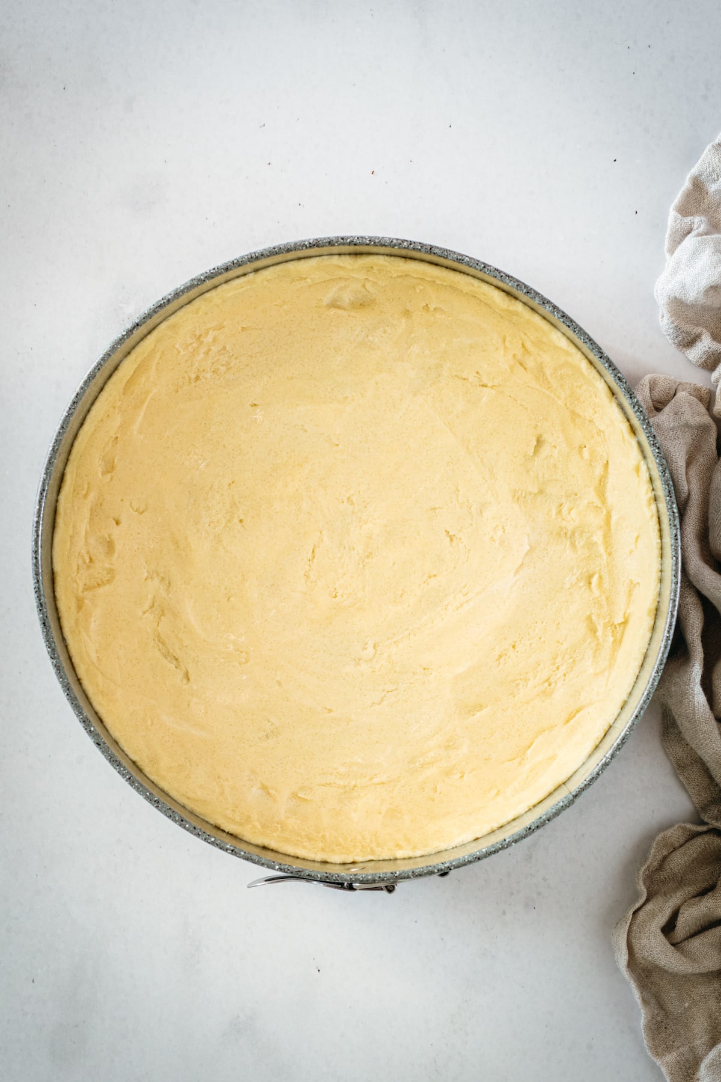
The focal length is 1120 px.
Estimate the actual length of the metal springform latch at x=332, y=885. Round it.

0.08 m

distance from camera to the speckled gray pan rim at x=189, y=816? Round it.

0.44 m

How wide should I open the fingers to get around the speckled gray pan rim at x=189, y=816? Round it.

0.25 m

